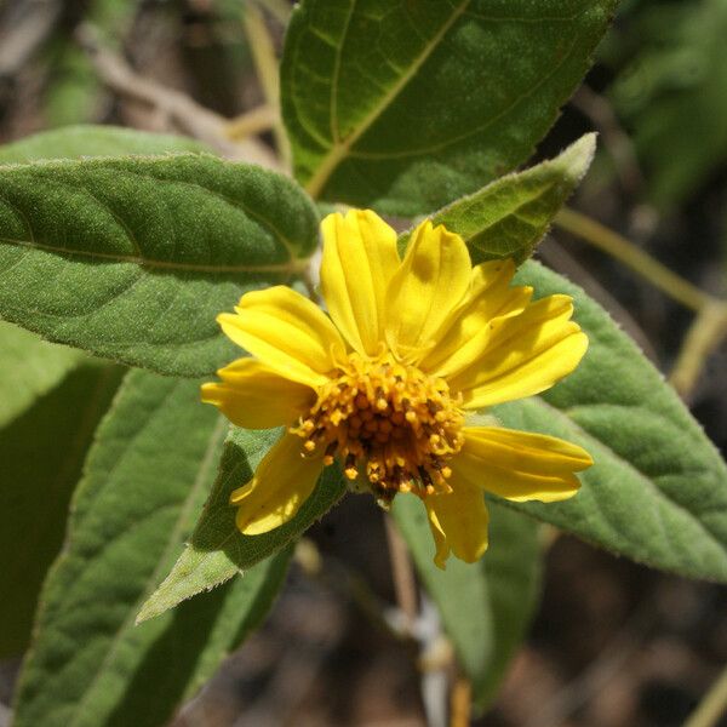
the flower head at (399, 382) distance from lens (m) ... 0.100
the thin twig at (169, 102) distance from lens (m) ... 0.164
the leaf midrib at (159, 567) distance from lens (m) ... 0.124
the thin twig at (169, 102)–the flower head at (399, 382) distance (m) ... 0.075
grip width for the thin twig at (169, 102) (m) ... 0.003
